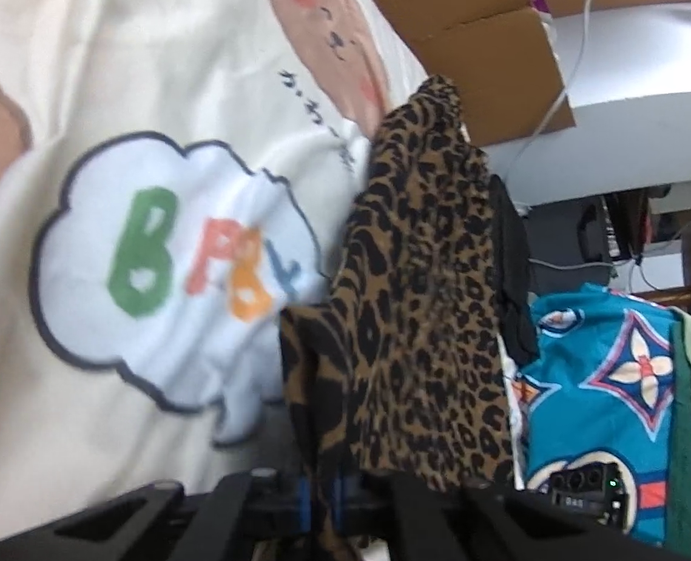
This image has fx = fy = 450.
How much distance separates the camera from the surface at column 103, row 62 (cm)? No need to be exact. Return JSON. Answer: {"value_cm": 14}
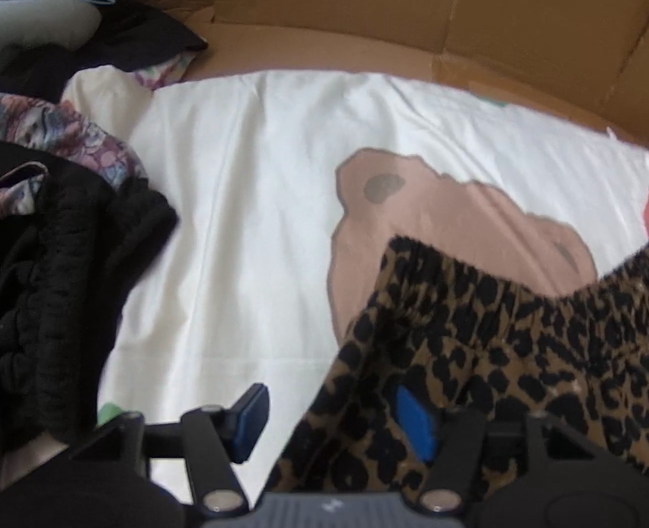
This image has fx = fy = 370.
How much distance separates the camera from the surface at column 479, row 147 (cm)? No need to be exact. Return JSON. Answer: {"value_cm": 27}
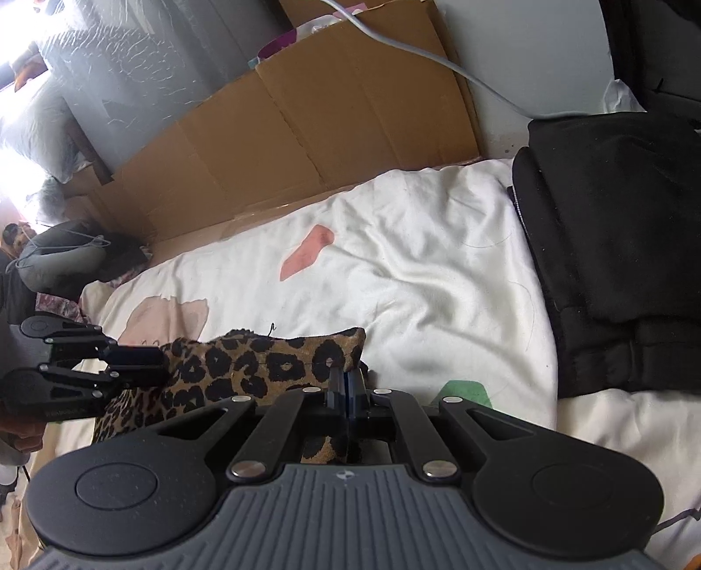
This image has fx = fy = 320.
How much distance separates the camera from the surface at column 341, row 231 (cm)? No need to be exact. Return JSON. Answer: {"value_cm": 34}
